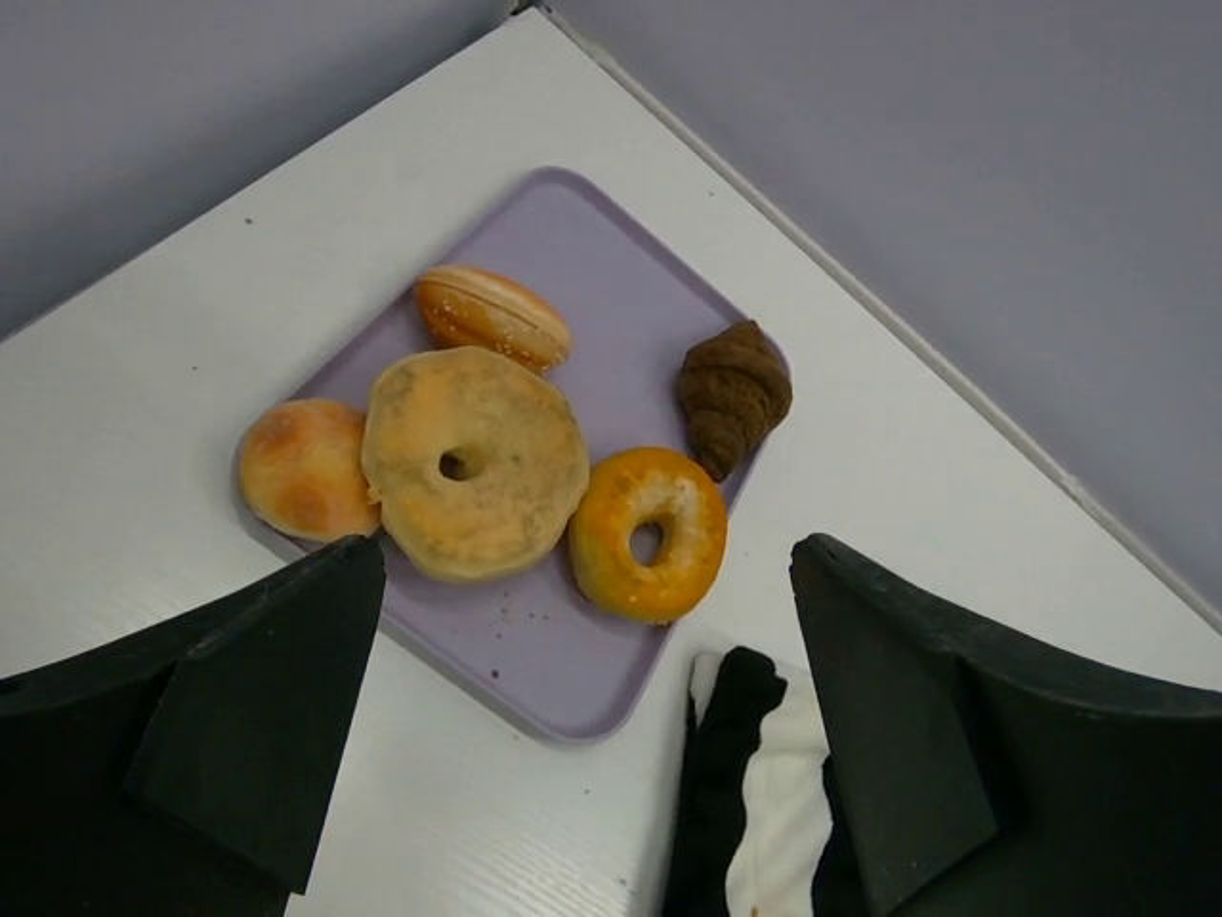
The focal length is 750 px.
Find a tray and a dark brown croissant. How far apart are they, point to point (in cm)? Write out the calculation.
Tray: pixel (562, 667), depth ≈ 36.2 cm
Dark brown croissant: pixel (736, 392), depth ≈ 43.8 cm
Offset in the image plane ≈ 17.1 cm
Depth offset = 43.8 − 36.2 = 7.6 cm
Distance = √(offset in the image plane² + depth offset²) = √(17.1² + 7.6²) = 18.7 cm
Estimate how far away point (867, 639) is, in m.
0.11
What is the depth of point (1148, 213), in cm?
49.2
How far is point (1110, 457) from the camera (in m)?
0.63
